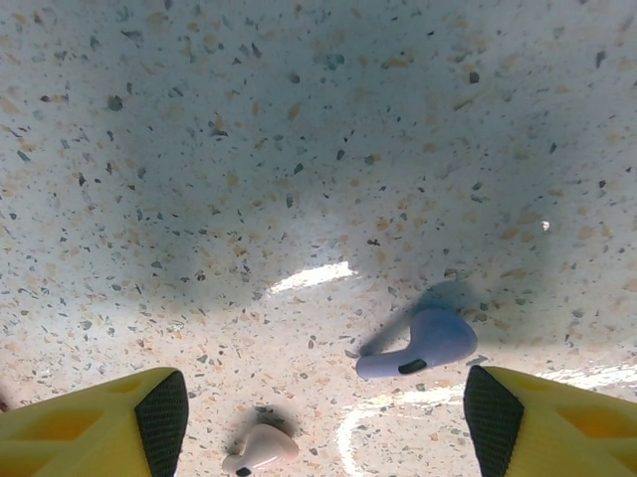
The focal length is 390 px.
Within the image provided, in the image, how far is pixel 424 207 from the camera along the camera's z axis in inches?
3.44

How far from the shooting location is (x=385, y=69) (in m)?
0.076

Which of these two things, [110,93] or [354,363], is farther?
[354,363]

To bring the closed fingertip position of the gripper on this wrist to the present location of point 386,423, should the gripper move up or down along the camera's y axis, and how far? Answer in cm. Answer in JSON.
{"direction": "down", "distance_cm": 2.2}

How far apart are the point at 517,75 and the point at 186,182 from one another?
0.243 ft

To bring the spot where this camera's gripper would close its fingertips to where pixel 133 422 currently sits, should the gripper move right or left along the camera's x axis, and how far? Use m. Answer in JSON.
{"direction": "left", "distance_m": 0.035}

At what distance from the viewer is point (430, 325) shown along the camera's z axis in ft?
0.309

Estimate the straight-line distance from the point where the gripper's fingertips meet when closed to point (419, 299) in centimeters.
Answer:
3.2

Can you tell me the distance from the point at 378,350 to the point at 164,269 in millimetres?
62

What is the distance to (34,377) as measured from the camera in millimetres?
134

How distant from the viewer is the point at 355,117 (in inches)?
3.19

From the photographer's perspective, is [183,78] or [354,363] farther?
[354,363]

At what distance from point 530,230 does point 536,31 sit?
40mm

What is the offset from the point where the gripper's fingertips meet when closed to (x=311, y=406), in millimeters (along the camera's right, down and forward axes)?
(-4, 17, 28)

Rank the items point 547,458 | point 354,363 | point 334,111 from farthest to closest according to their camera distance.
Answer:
point 354,363, point 334,111, point 547,458

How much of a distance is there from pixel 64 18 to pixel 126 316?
3.04 inches

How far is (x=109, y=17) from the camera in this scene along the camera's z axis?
0.079m

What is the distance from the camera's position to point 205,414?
130 millimetres

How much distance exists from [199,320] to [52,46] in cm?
7.4

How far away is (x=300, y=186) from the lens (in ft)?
0.293

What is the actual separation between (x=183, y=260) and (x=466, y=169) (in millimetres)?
73

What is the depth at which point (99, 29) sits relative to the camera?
0.080m

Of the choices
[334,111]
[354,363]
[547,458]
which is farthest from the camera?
[354,363]

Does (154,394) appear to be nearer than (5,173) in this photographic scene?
Yes

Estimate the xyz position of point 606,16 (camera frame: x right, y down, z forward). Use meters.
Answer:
(0.050, -0.040, 0.068)

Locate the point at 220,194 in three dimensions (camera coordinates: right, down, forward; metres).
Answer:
(-0.024, -0.012, 0.093)

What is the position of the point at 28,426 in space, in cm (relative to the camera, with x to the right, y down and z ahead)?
(-4.9, 3.1, 6.4)
